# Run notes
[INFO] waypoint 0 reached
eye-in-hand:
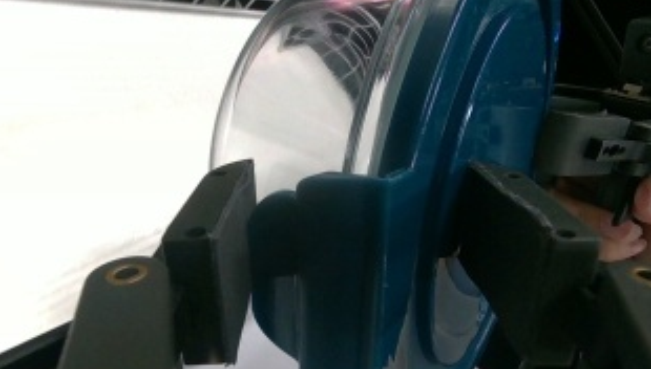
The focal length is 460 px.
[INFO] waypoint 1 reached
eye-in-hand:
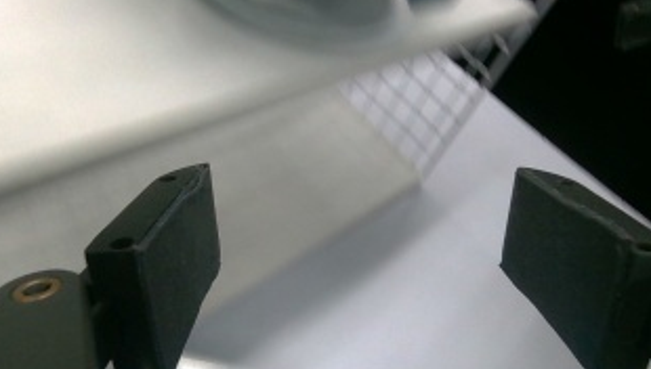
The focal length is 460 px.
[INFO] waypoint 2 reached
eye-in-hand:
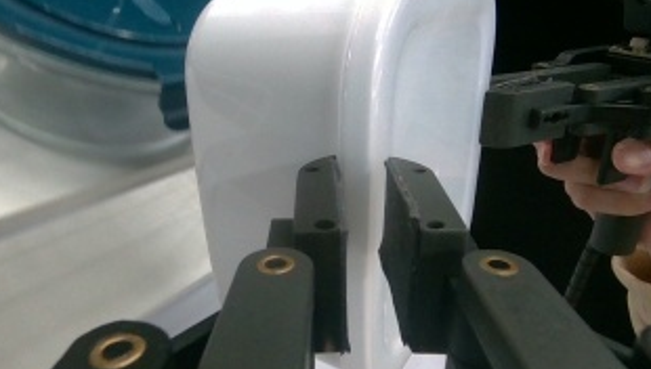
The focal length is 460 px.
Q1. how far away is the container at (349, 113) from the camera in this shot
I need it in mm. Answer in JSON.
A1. {"answer_mm": 115}

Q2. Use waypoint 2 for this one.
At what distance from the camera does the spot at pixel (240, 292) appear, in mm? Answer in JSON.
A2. {"answer_mm": 66}

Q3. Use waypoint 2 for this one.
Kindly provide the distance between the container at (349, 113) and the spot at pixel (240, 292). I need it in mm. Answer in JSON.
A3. {"answer_mm": 62}

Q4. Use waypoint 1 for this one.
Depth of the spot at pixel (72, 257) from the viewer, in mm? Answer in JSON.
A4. {"answer_mm": 308}

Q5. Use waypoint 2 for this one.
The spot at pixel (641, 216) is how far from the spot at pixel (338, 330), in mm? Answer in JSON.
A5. {"answer_mm": 249}

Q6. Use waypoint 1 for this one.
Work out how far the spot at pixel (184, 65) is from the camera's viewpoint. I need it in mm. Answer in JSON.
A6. {"answer_mm": 177}

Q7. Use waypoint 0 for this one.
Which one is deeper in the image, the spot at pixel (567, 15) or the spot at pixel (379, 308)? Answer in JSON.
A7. {"answer": "spot at pixel (567, 15)"}

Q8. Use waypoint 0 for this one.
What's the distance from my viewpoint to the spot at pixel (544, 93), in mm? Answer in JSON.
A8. {"answer_mm": 178}

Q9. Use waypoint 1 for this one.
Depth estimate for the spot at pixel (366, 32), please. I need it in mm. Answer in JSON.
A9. {"answer_mm": 223}

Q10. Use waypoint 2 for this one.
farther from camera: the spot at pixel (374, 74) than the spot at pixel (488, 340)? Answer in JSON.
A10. {"answer": true}

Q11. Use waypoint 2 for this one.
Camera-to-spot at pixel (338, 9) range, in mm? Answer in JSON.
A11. {"answer_mm": 126}

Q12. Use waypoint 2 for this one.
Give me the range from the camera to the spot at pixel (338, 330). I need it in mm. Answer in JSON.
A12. {"answer_mm": 81}

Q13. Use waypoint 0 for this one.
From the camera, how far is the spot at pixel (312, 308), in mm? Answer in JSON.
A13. {"answer_mm": 90}

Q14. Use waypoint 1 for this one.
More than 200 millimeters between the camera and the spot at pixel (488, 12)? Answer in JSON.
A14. {"answer": true}

